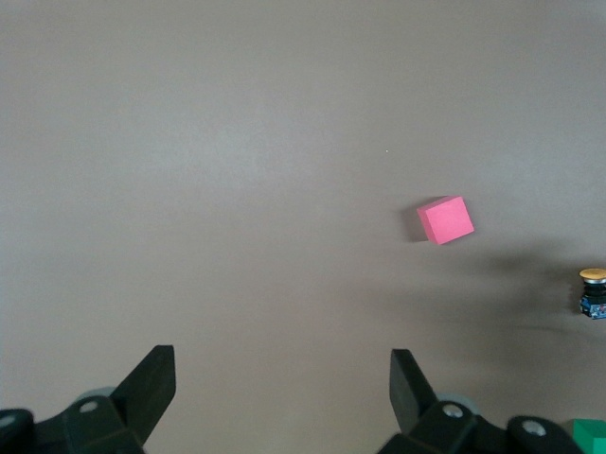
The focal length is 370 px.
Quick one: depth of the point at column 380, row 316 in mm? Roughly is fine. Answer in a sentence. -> From where the picture was taken, the point at column 380, row 316 is about 652mm away.
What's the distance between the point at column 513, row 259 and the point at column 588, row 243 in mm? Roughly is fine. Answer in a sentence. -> In the real scene, the point at column 513, row 259 and the point at column 588, row 243 are separated by 122mm, point to point.
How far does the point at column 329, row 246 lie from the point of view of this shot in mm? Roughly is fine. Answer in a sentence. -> From the viewpoint of this photo, the point at column 329, row 246 is 647mm away.
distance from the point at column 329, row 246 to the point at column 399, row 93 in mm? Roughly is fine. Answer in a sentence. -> Taking depth into account, the point at column 329, row 246 and the point at column 399, row 93 are 284mm apart.
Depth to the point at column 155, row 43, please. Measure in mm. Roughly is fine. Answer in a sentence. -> The image puts the point at column 155, row 43 at a depth of 638mm.
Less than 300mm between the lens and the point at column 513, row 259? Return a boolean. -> false
